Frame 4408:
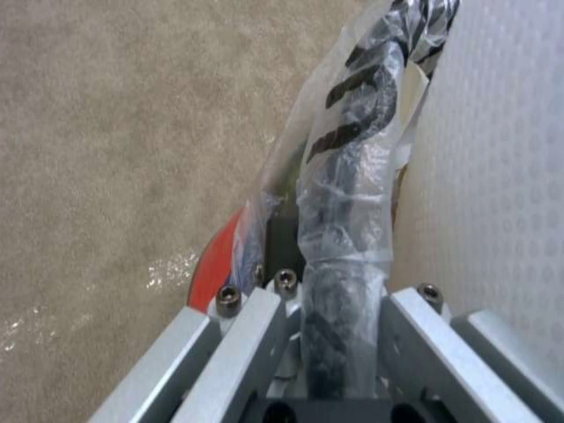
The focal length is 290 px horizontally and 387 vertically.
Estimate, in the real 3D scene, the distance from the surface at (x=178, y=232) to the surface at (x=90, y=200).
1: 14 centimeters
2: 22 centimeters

1: 14 centimeters

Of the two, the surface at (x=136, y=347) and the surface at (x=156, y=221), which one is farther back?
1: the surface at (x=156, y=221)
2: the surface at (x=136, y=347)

1: the surface at (x=156, y=221)

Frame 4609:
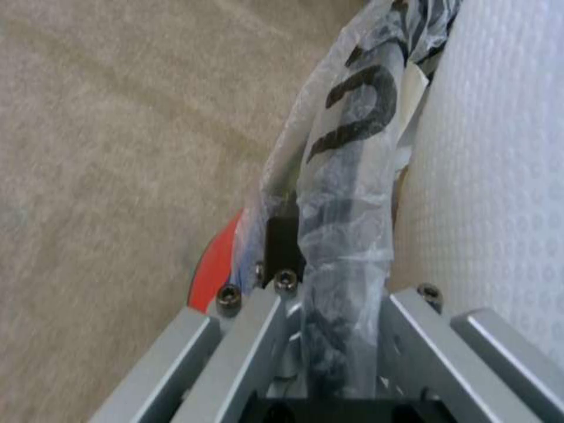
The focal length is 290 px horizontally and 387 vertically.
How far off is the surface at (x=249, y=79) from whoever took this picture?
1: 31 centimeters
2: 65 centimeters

2: 65 centimeters

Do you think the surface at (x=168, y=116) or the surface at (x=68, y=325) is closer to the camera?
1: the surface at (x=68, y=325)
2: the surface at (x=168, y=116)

1: the surface at (x=68, y=325)

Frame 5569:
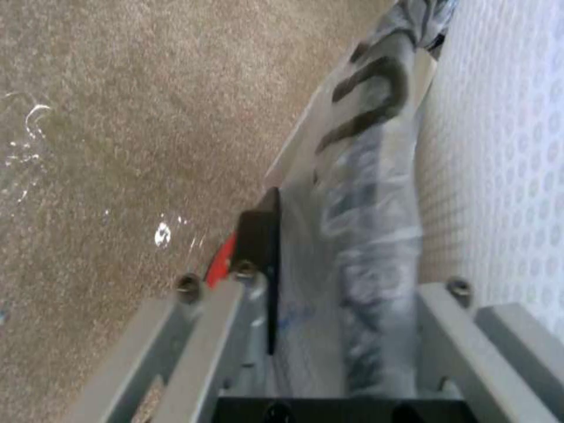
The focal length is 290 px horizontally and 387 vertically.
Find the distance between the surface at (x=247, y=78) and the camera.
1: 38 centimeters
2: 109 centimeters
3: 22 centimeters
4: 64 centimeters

1: 38 centimeters

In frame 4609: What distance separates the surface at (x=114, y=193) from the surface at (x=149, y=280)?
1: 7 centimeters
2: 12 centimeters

2: 12 centimeters

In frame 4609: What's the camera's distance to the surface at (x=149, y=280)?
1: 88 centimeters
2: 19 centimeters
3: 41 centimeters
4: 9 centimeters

3: 41 centimeters

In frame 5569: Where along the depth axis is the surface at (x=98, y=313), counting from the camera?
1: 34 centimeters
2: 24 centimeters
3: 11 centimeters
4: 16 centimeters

2: 24 centimeters

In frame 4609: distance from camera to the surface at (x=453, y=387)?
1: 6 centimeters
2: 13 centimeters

1: 6 centimeters

